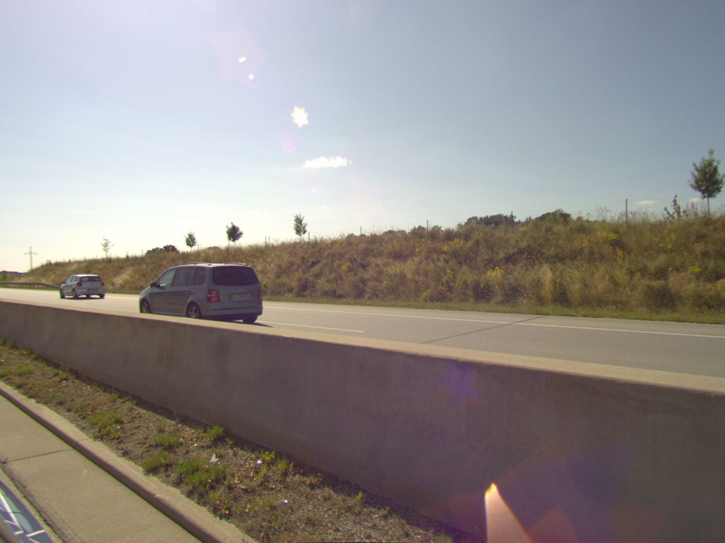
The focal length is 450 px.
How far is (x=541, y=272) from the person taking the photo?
19.3 metres

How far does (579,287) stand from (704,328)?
6.93 m

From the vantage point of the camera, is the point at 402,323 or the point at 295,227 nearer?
the point at 402,323

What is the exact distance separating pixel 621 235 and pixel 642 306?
502cm

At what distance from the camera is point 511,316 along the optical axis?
45.0 ft

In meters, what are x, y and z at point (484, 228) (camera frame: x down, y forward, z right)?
(-2.23, 24.00, 6.45)

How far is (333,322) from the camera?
29.8 ft

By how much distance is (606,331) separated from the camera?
390 inches

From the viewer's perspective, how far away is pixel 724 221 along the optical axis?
17398mm

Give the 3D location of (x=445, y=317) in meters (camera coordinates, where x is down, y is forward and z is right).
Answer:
(1.33, 13.47, 2.45)

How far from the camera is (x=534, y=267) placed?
20.1 m

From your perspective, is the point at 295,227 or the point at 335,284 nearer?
the point at 335,284

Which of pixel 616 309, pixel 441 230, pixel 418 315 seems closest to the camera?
pixel 418 315

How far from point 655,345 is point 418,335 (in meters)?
4.26

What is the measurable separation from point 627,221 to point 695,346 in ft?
44.7

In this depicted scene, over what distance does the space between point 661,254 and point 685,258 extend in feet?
2.55

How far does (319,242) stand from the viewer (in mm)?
32157

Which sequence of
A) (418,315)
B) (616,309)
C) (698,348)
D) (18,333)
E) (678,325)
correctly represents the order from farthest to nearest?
(616,309)
(418,315)
(678,325)
(18,333)
(698,348)

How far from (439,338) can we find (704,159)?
68.7 ft

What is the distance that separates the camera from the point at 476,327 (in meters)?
11.0

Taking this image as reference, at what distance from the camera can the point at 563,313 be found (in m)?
13.8

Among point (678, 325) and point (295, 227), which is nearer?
point (678, 325)

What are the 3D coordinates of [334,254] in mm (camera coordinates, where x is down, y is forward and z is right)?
(-1105, 29775, -1836)
